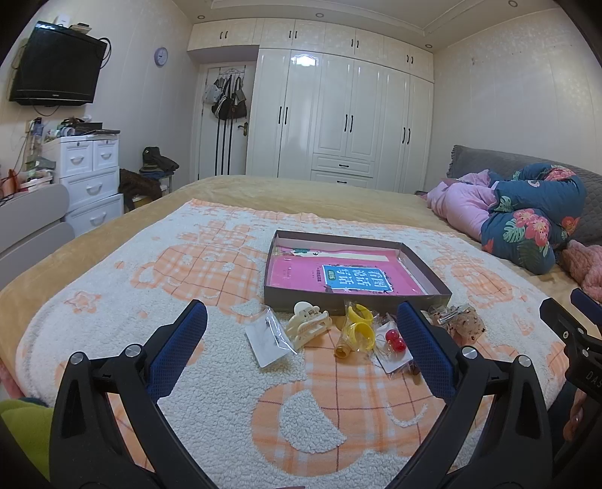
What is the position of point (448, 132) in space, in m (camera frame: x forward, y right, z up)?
(2.183, 1.802, 1.312)

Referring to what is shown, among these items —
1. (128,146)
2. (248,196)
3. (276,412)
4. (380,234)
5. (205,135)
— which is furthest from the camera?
(205,135)

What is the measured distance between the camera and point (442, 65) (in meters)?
1.982

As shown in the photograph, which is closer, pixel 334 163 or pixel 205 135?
pixel 334 163

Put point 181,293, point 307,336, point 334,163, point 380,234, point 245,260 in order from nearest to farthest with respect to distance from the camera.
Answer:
point 307,336 → point 181,293 → point 245,260 → point 380,234 → point 334,163

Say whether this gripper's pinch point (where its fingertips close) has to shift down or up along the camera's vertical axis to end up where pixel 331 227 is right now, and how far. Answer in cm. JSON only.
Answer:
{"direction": "up", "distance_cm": 7.2}

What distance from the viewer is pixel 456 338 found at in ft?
0.708

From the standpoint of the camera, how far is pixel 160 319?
241mm

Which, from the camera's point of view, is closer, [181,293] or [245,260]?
[181,293]

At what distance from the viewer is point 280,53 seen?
2.164 m

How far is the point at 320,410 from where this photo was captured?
0.542ft

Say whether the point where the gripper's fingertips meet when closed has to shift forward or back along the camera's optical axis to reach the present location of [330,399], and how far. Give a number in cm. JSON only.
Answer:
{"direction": "forward", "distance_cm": 4.7}

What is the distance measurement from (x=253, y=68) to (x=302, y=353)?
3570 mm

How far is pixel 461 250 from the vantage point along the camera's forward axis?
62.4 centimetres

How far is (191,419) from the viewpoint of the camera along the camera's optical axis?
13.6 centimetres

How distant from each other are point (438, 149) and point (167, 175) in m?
3.191

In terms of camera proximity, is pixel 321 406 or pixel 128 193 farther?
pixel 128 193

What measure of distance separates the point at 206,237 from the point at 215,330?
0.304 metres

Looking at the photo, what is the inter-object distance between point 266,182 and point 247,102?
82.62 inches

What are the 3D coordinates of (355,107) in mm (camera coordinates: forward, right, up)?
(2457, 672, 1617)

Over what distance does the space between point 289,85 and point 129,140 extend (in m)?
1.880

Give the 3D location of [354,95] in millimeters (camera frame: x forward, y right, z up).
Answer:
(2399, 665, 1769)

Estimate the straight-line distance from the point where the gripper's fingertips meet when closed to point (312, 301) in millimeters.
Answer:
176

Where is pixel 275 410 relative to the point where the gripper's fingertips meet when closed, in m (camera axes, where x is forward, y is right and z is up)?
(0.031, -0.022, -0.115)

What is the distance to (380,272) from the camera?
43.6 cm

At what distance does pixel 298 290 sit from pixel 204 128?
3.451 metres

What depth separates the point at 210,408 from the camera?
0.153 metres
